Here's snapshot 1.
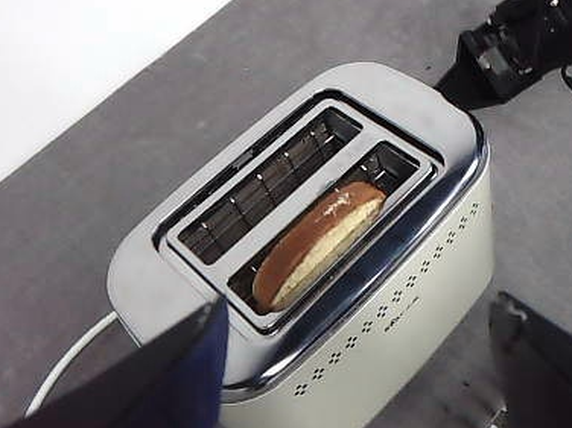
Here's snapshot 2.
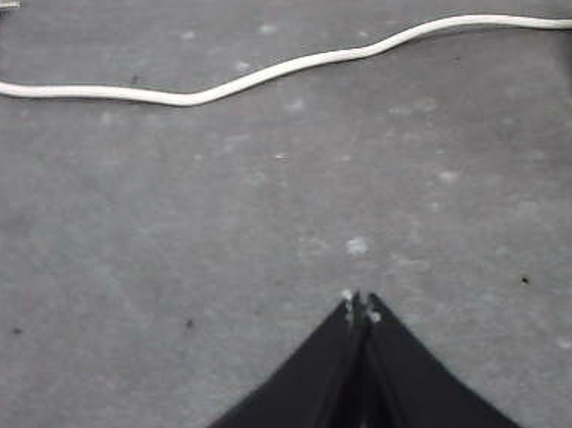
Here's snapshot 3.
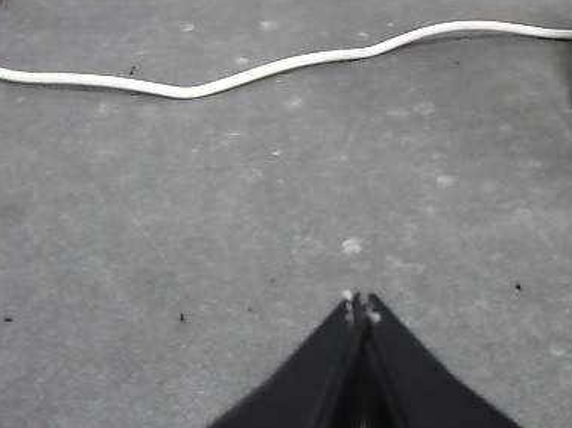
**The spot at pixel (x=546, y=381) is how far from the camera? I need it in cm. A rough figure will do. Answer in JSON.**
{"result_cm": 26}

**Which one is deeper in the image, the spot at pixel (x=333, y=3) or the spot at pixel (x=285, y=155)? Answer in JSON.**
{"result": "spot at pixel (x=333, y=3)"}

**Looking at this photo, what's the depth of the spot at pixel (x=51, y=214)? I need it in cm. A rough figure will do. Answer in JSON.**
{"result_cm": 37}

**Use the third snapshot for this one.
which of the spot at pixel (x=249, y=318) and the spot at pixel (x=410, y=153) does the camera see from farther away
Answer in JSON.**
{"result": "spot at pixel (x=410, y=153)"}

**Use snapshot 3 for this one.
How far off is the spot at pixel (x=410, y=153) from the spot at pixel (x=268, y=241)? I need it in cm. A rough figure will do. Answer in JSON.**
{"result_cm": 11}

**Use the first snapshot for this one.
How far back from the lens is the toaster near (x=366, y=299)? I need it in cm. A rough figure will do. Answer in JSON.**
{"result_cm": 40}

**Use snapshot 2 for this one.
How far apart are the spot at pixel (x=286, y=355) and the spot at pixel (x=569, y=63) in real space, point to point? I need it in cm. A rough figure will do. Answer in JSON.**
{"result_cm": 31}

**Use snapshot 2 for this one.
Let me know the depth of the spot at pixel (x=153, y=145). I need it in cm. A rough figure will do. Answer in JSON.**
{"result_cm": 43}

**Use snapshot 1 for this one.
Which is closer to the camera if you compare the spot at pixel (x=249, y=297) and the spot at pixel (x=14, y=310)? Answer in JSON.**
{"result": "spot at pixel (x=249, y=297)"}

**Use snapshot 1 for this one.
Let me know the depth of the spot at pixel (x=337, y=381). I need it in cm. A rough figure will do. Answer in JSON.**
{"result_cm": 44}

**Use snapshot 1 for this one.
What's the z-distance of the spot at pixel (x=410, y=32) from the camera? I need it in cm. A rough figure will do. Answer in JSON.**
{"result_cm": 76}

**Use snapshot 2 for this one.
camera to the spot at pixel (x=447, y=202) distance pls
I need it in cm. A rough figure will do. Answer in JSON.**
{"result_cm": 35}

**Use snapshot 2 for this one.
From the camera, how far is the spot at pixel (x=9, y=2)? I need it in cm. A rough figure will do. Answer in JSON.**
{"result_cm": 66}

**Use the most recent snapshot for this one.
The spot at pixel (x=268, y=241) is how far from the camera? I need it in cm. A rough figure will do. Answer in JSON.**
{"result_cm": 34}

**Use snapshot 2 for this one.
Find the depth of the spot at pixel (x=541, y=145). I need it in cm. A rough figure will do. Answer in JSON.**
{"result_cm": 38}

